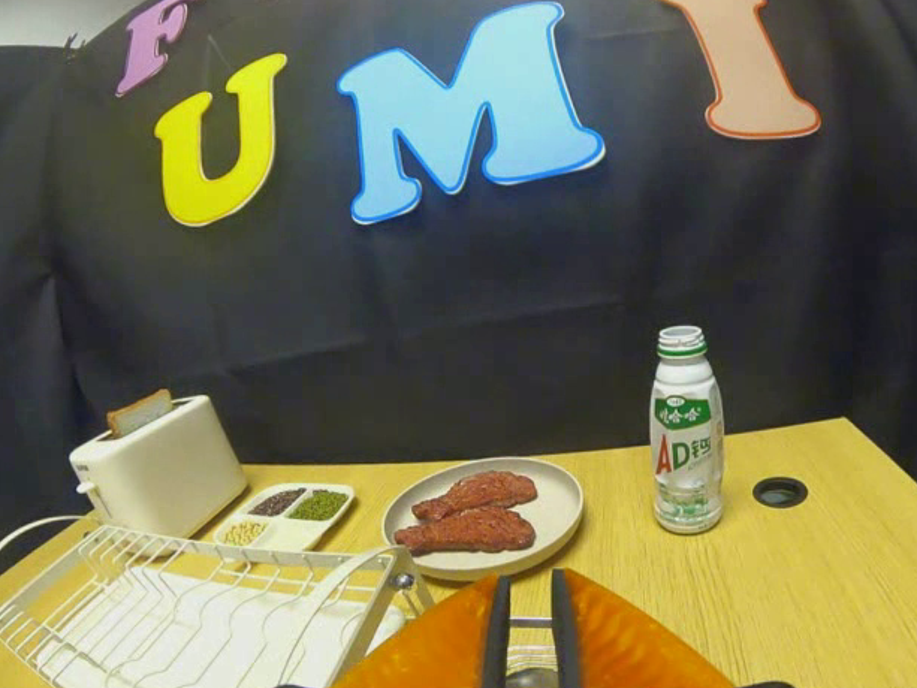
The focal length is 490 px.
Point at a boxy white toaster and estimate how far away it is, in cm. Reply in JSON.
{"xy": [160, 465], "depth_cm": 45.3}
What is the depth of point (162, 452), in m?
0.461
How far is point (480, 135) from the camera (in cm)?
51.7
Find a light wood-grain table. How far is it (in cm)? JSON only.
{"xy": [847, 618], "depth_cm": 24.8}
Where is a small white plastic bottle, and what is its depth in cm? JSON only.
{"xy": [684, 431], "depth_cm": 36.2}
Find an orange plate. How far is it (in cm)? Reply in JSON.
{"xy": [626, 652], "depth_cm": 9.2}
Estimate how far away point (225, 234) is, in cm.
61.8
